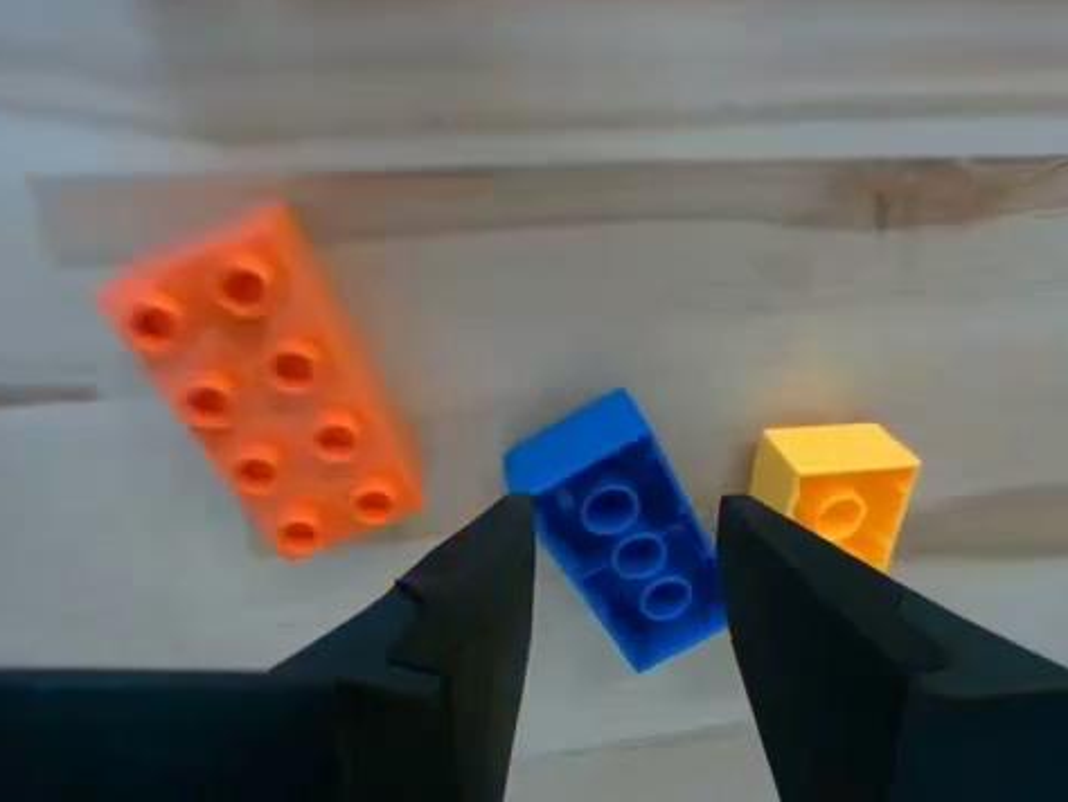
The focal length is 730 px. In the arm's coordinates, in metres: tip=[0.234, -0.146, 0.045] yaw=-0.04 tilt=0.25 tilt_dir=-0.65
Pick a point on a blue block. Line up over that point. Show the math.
Blue block: at (620, 532)
Going straight down, the gripper lands at: (557, 356)
Error right in the image ≈ 0.007 m
Error up in the image ≈ -0.027 m
Image right, in the arm's axes = (cos(yaw), sin(yaw)) = (cos(-0.04), sin(-0.04)) = (0.999, -0.040)
Image up, in the arm's axes = (-sin(yaw), cos(yaw)) = (0.040, 0.999)
Move = error right · image right + error up · image up = 0.007 · (0.999, -0.040) + (-0.027) · (0.040, 0.999) = (0.006, -0.027) m
New position = tip + move = (0.234, -0.146) + (0.006, -0.027) = (0.240, -0.173) m
Length of the move = √(0.006² + (-0.027)²) = 0.028 m
Lined up to begin with (within 0.02 m)? 0.028 ≥ 0.02, so no
